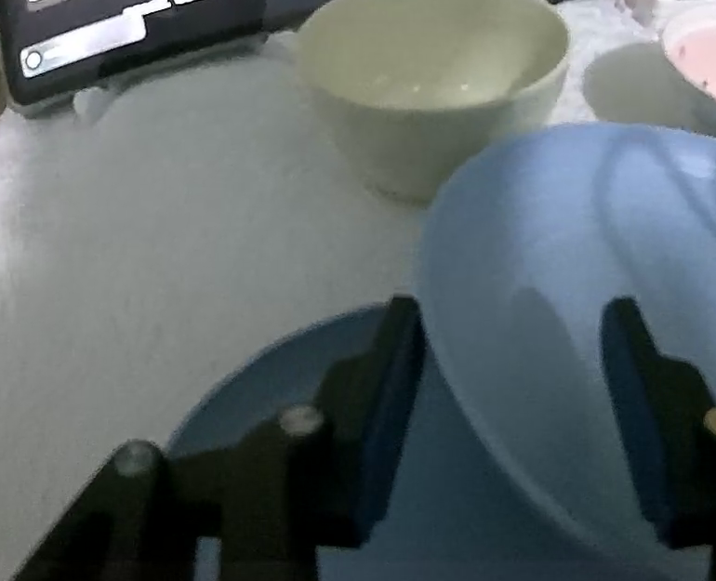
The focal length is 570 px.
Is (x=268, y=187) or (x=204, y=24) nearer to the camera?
(x=268, y=187)

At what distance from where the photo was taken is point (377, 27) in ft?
0.855

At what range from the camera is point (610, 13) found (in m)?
0.336

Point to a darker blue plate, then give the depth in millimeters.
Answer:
[261,389], 180 millimeters

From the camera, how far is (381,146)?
21.0cm

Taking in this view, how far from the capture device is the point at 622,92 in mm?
281

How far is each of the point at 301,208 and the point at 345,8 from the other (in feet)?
0.315

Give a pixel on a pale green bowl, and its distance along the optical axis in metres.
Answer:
(434, 75), 0.284 metres

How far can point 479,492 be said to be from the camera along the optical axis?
0.543 ft

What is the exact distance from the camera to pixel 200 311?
0.228 metres

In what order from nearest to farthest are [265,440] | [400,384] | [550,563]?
[265,440] < [400,384] < [550,563]

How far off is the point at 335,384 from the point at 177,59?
0.300 metres

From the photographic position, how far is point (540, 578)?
0.485 ft

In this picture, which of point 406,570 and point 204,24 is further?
point 204,24

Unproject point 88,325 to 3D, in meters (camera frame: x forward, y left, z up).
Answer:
(0.229, 0.118, -0.020)

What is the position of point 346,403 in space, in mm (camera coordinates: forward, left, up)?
(93, 2, -19)

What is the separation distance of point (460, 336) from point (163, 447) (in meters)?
0.126

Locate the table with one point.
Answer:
(2, 298)

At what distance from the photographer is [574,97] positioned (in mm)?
284

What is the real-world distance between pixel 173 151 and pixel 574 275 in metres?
0.219
